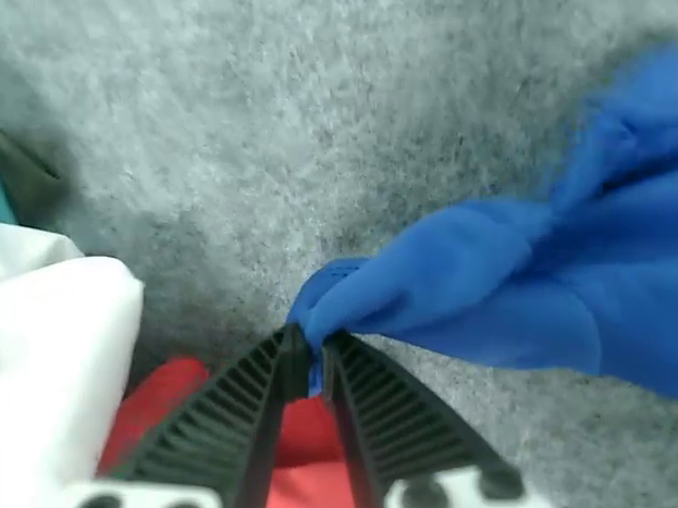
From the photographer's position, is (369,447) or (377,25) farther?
(377,25)

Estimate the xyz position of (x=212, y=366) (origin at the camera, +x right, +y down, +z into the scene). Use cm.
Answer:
(-4.5, 4.0, 17.7)

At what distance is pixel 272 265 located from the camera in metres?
0.162

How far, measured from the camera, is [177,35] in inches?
5.79

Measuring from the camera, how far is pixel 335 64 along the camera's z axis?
0.482 ft

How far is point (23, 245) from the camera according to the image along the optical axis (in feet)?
0.523

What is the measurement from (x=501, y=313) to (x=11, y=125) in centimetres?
16.7

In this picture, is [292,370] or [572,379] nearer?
[292,370]

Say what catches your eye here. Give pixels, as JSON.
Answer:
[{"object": "blue shirt", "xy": [505, 286]}]

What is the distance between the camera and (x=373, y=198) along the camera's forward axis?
15.5cm

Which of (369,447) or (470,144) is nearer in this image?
(369,447)

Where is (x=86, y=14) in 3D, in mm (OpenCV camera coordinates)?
(-75, -71, 146)

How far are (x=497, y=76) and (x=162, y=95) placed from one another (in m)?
0.101

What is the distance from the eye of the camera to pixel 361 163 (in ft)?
0.502

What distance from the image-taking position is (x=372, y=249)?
162 mm

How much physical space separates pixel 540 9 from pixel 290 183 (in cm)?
8.6

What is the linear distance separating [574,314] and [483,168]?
0.167ft

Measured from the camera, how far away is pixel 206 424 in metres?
0.092
